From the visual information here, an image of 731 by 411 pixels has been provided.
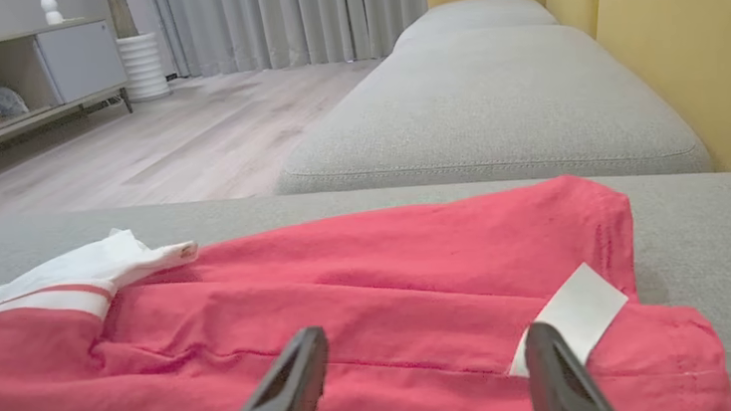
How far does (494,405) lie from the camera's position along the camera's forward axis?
171 mm

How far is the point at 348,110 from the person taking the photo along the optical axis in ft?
2.582

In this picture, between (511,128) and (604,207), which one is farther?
(511,128)

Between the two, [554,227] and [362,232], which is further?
[362,232]

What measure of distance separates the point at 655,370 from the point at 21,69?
9.836ft

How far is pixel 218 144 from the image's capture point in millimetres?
2144

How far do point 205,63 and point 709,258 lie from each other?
13.423 ft

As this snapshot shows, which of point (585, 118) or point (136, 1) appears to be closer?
point (585, 118)

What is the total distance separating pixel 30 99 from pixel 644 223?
9.675 feet

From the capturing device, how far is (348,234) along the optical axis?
0.269 meters

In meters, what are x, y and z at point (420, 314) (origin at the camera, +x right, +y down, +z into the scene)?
(0.023, 0.045, 0.197)

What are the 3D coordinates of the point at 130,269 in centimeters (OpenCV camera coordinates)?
(-10.8, 3.0, 23.7)

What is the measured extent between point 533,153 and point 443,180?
4.19 inches

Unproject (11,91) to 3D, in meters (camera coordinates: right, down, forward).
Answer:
(-1.640, -0.517, 2.559)

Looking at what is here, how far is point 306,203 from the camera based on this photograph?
1.409 ft

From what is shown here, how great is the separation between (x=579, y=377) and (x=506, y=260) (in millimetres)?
146

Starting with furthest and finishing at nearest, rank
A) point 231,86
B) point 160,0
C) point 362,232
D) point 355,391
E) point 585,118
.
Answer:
point 160,0 > point 231,86 > point 585,118 > point 362,232 > point 355,391

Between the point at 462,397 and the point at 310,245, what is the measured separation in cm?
12.6

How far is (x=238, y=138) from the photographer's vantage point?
2.192 m

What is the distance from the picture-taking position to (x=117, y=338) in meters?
0.221

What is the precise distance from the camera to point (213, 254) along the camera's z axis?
0.920 feet

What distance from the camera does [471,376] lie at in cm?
17.8

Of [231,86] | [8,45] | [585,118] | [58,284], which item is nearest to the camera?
[58,284]
